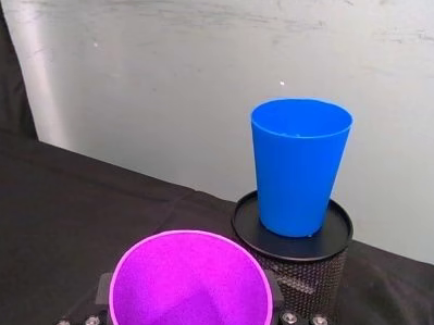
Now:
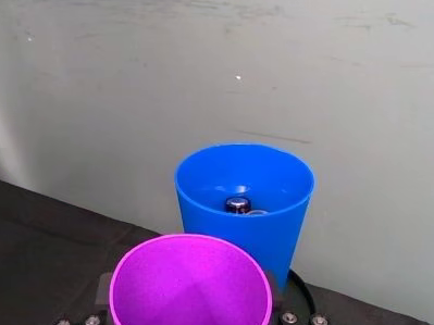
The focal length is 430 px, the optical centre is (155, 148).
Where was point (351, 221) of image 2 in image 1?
[378, 219]
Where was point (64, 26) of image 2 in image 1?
[129, 34]
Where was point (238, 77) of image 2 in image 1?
[282, 83]
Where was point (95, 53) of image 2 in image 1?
[154, 59]
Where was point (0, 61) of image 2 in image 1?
[66, 63]
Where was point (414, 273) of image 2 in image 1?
out of view
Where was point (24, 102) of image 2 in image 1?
[82, 101]
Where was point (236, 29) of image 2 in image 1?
[283, 41]
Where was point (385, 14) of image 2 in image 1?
[415, 31]
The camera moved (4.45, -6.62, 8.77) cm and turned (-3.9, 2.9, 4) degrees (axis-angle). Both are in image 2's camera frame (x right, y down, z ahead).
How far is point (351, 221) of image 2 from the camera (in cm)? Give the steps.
Same point in image 1: (378, 219)
Lens distortion: small
With the camera's turn undone = (378, 219) rotated by (3.9, -2.9, -4) degrees = (353, 173)
Shift in y = 173 - 221 = -48 px
Pixels from centre = 173 - 148 = 25 px
Depth = (focal length · move down - pixels from centre · move ahead) / shift = (430 · (-6.62) - 25 · 8.77) / (-48) = (-2846.6 - 219.25) / (-48) = -3065.85 / (-48) = 63.9 cm
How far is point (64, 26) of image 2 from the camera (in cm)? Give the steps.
Same point in image 1: (129, 34)
Lens distortion: small
With the camera's turn undone = (129, 34) rotated by (3.9, -2.9, -4) degrees = (97, 4)
Shift in x = 97 - 64 = 33 px
Pixels from centre = 97 - 155 = -58 px
Depth = (focal length · move right - pixels from centre · move ahead) / shift = (430 · 4.45 - (-58) · 8.77) / 33 = (1913.5 - (-508.66)) / 33 = 2422.16 / 33 = 73.4 cm
